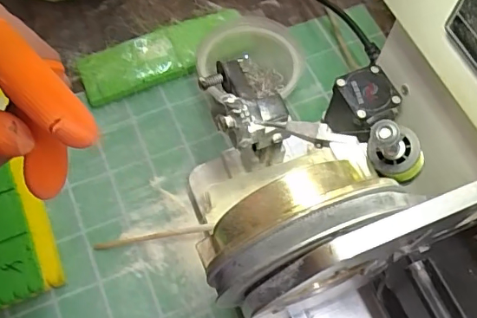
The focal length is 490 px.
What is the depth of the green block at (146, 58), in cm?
53.1
